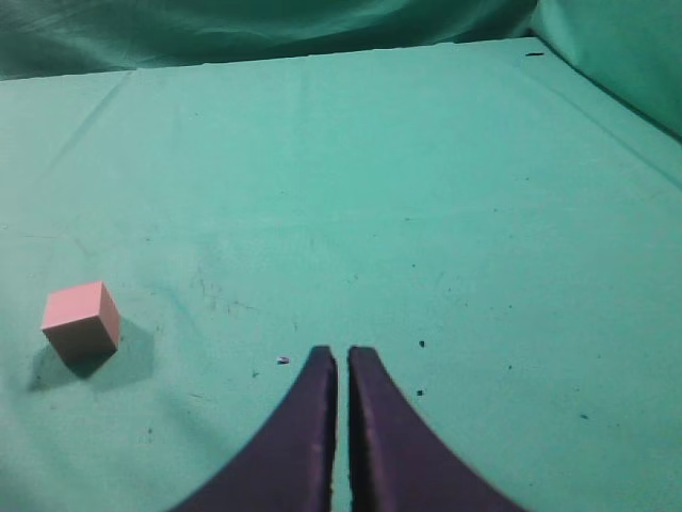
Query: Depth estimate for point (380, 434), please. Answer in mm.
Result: approx. 81 millimetres
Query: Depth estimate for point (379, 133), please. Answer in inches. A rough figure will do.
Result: approx. 19 inches
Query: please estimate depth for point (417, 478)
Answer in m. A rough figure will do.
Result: approx. 0.07 metres
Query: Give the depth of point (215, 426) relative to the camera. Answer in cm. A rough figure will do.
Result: approx. 26 centimetres
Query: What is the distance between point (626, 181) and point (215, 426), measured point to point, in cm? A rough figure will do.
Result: approx. 33 centimetres
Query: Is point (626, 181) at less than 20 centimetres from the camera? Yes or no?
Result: no
